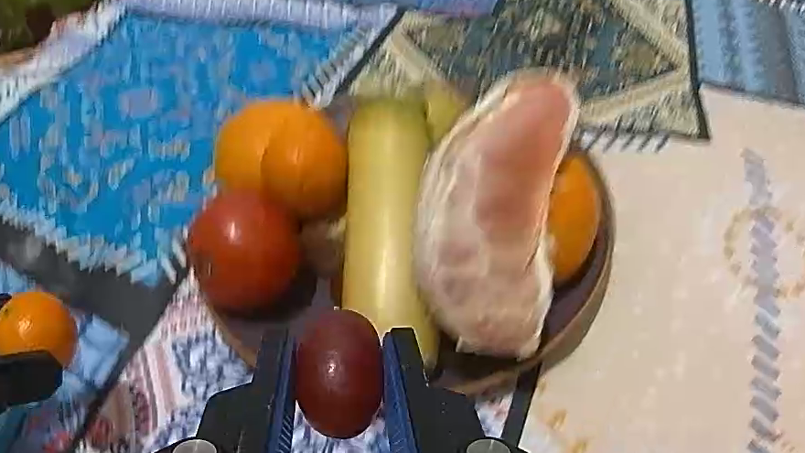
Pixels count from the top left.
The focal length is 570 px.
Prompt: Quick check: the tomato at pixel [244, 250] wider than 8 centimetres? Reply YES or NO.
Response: NO

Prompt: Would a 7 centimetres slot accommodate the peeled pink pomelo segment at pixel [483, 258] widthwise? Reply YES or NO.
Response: YES

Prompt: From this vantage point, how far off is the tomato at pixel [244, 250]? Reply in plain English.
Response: Looks like 22.1 centimetres.

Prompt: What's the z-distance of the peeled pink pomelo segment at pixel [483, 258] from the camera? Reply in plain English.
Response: It's 17.6 centimetres away.

